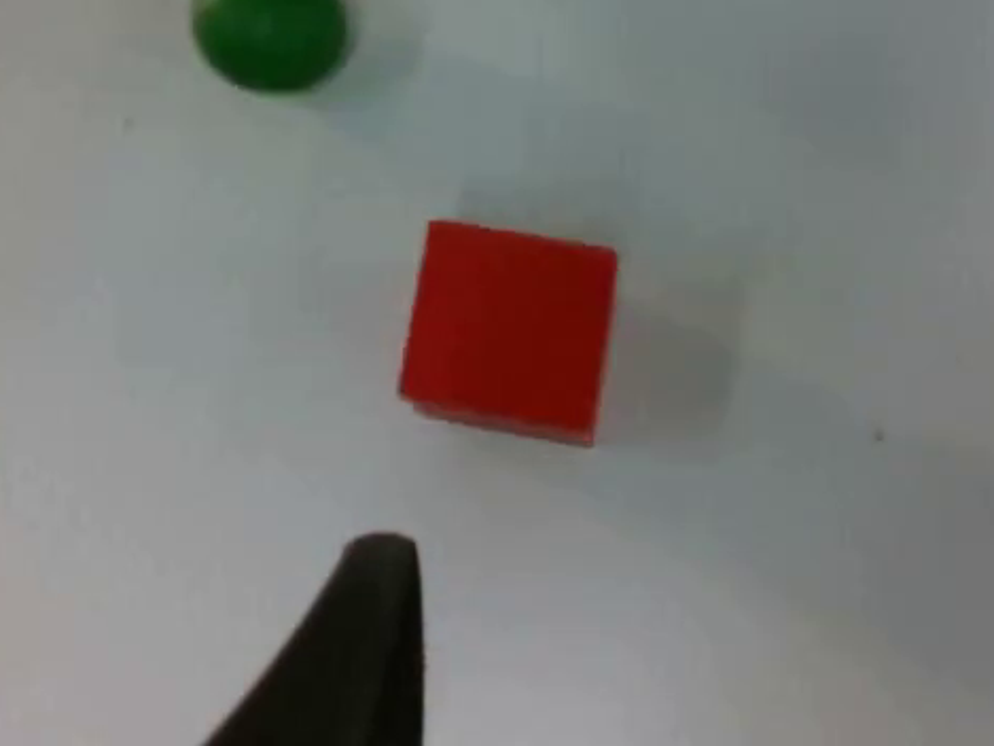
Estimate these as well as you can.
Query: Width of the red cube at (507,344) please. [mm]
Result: 49 mm
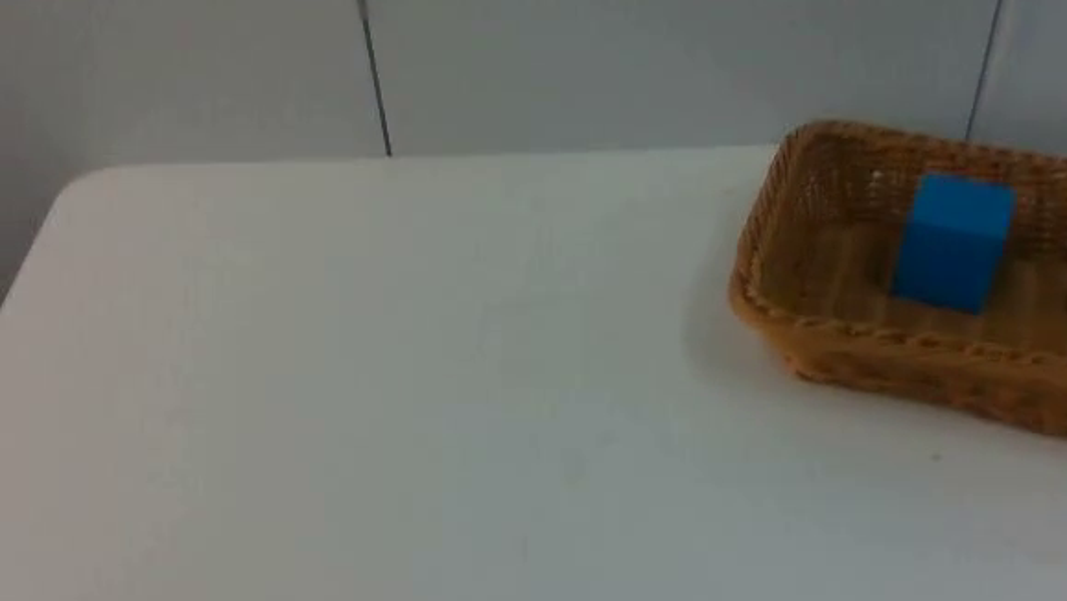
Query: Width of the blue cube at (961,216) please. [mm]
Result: 50 mm
